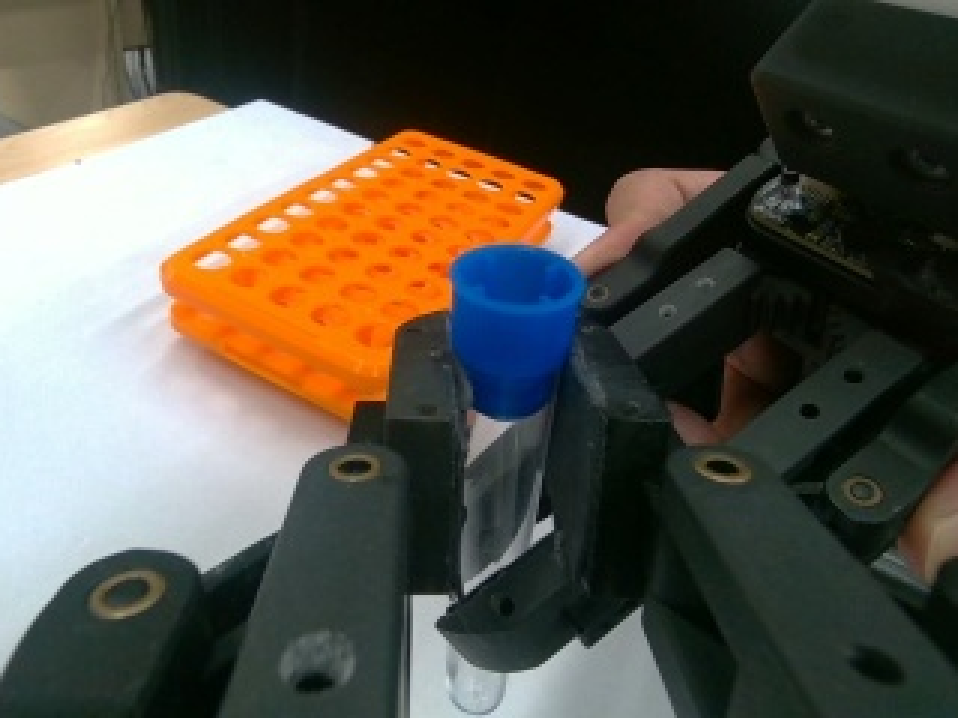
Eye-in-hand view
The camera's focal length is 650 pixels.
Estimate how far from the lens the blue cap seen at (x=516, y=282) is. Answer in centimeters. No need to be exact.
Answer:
The blue cap seen at (x=516, y=282) sits 10cm from the camera.
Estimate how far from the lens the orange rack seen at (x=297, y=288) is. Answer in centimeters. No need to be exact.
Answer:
The orange rack seen at (x=297, y=288) sits 29cm from the camera.
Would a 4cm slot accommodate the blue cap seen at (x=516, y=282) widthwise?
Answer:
Yes
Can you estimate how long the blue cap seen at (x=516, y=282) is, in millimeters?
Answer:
End to end, the blue cap seen at (x=516, y=282) spans about 25mm.
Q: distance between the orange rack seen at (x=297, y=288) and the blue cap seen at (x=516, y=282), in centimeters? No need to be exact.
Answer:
The vector from the orange rack seen at (x=297, y=288) to the blue cap seen at (x=516, y=282) has a length of 21cm.
